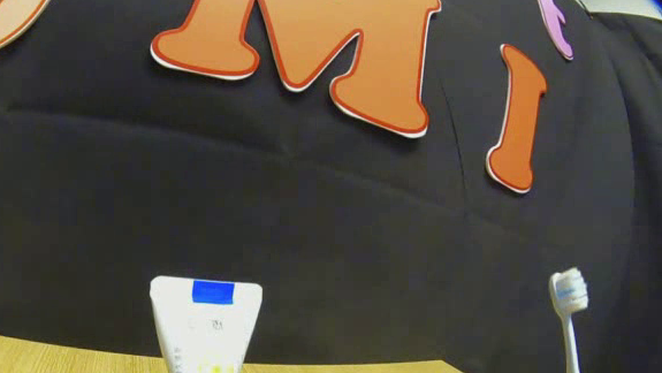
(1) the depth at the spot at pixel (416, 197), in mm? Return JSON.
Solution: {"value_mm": 554}
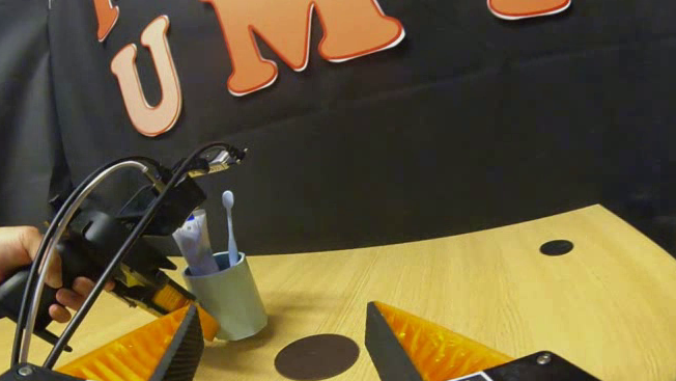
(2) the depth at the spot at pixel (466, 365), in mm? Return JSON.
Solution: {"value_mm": 94}
